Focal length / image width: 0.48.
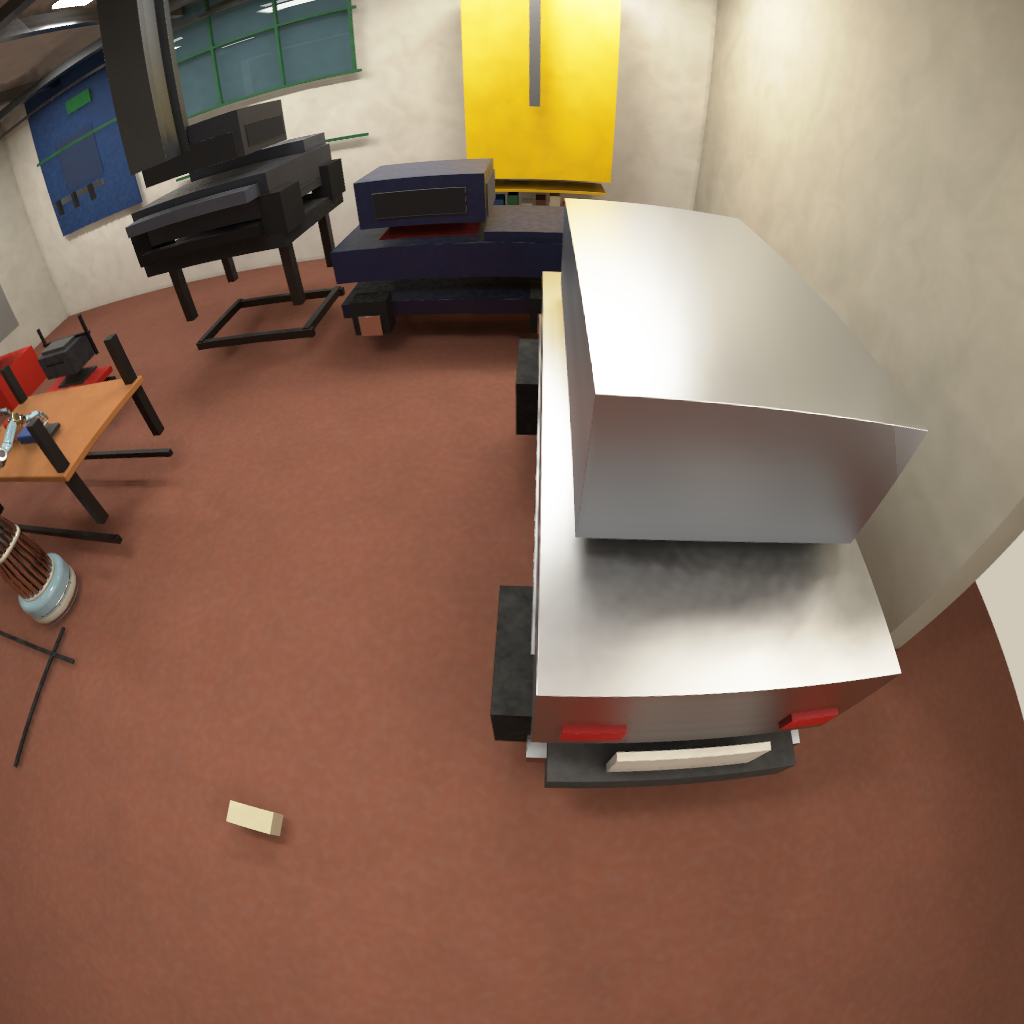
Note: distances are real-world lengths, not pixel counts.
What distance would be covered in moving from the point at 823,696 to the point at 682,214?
2.008 metres

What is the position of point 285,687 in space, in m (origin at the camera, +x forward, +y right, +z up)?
(2.095, -1.094, -0.847)

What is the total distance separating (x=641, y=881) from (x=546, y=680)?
1271 mm

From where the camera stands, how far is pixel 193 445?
325.3 centimetres

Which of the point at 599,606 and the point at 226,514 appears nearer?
the point at 599,606

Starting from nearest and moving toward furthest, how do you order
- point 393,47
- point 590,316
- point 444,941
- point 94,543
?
1. point 590,316
2. point 444,941
3. point 94,543
4. point 393,47

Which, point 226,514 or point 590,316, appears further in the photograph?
point 226,514

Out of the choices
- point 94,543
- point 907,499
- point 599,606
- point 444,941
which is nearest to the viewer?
point 599,606

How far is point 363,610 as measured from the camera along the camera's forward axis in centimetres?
238.2

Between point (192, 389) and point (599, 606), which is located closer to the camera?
point (599, 606)

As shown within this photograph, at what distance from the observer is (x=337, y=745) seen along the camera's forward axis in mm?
1928

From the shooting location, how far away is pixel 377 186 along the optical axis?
2.870 m

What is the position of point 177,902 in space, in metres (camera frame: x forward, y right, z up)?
(1.337, -1.507, -1.759)

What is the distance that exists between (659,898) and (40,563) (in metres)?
3.830

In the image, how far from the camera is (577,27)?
2.879 metres

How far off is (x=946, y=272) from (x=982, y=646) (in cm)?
230.0

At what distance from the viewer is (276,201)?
107.97 inches

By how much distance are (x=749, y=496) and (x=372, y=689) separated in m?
1.803

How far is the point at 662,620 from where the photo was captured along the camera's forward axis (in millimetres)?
1177

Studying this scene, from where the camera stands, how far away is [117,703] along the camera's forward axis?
1.936 meters

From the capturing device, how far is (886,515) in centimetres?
207.2

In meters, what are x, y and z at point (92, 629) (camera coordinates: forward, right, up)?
(2.208, -2.611, -0.731)

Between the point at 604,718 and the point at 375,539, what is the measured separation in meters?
1.829
